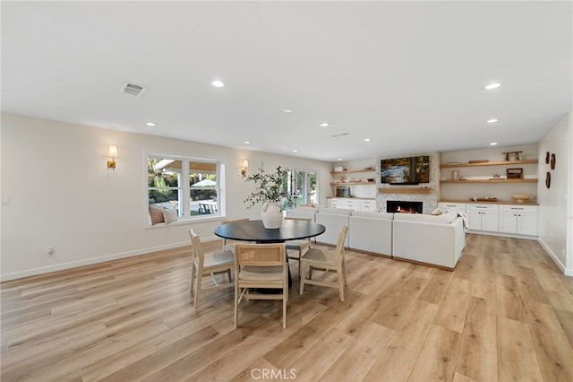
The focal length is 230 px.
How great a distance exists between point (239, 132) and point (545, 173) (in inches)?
248

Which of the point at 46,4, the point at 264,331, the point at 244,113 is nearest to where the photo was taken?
the point at 46,4

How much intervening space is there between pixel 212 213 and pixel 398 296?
4650 mm

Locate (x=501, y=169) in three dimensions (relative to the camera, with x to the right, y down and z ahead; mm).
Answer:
(6040, -590, 6379)

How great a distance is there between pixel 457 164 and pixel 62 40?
330 inches

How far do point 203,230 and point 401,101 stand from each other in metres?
4.85

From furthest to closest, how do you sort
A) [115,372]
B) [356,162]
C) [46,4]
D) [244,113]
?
[356,162] > [244,113] > [115,372] > [46,4]

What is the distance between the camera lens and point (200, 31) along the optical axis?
158 cm

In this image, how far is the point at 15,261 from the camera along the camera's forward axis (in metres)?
3.36

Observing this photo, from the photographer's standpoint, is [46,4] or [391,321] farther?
[391,321]

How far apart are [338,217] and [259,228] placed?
89.7 inches

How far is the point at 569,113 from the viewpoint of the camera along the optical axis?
325 cm

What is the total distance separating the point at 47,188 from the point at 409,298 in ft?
18.1

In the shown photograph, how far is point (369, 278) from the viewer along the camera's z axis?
3.34m

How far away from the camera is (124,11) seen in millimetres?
1389

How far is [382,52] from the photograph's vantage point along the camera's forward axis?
6.02 feet

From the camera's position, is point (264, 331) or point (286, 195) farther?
point (286, 195)

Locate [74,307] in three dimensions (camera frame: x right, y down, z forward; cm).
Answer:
(-239, 131, 256)

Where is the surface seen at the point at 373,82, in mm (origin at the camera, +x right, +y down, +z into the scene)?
(912, -1127, 2375)

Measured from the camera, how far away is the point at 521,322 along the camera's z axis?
2.25m

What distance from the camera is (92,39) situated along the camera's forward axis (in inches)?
65.3

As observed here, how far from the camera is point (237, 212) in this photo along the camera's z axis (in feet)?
20.7
